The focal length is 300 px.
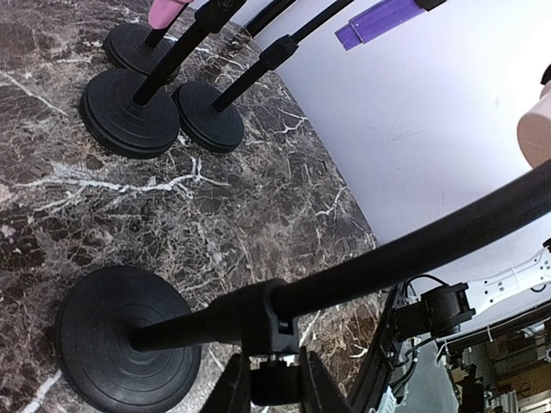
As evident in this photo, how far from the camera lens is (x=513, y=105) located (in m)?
0.453

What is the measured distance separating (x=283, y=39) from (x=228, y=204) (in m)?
0.191

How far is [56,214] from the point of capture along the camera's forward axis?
0.591ft

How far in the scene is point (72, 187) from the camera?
0.199 metres

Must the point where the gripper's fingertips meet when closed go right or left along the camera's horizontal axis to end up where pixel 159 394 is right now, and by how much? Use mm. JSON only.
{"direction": "left", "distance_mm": 77}

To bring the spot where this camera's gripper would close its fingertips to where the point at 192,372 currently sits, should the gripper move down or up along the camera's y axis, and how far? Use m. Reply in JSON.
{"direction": "down", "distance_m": 0.069}

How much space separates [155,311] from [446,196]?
2.083ft

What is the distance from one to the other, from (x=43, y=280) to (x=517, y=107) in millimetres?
791

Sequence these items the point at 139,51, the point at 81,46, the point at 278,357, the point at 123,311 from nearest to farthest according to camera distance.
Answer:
the point at 278,357 → the point at 123,311 → the point at 81,46 → the point at 139,51

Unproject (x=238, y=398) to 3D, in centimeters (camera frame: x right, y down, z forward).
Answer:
(-0.7, 4.8, 6.4)

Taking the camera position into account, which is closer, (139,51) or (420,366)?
(139,51)

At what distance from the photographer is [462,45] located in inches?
18.78

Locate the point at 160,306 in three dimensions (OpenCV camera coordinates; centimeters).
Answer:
(-7.8, 7.2, 19.8)

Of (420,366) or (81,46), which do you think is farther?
(420,366)

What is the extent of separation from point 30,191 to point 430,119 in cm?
69.0

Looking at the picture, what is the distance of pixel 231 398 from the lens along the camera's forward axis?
2.53 inches

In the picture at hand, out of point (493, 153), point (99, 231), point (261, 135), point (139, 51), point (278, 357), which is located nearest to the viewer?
point (278, 357)

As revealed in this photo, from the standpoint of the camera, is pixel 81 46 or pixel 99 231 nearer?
pixel 99 231

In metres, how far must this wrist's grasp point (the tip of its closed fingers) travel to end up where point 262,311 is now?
0.020

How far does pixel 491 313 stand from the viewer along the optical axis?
576 mm

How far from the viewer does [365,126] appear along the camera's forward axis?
2.128 feet

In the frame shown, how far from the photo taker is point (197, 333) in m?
0.116

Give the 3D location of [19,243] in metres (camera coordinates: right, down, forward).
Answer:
(-0.169, 0.024, 0.150)

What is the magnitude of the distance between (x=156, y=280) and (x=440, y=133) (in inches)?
24.56

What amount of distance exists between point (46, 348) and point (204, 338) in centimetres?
12.1

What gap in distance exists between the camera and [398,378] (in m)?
0.436

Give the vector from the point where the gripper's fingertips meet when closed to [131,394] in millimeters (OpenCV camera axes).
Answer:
(-92, 68, 59)
